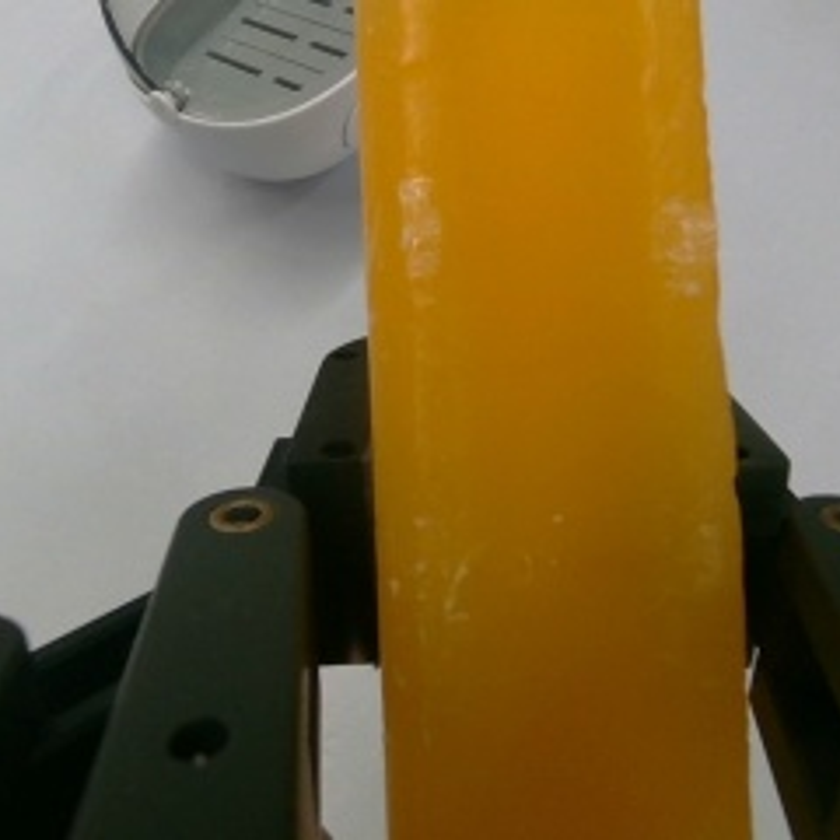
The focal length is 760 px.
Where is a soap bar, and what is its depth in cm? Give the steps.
Pixel: (561, 575)
Endpoints: (375, 425), (725, 412)
Apparent size = √((725 - 375)² + (425 - 412)²) = 350 px
True size ≈ 3.5 cm
Depth = focal length × true size / apparent size = 760 × 3.5 / 350 = 7.6 cm
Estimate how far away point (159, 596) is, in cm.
6.5
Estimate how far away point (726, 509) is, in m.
0.074
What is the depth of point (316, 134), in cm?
21.9
